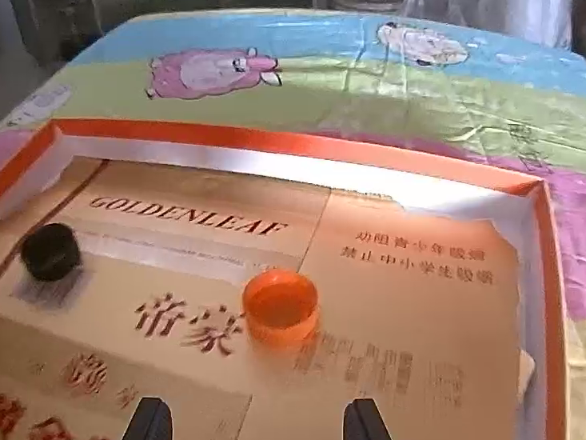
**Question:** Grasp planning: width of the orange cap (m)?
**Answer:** 0.030 m

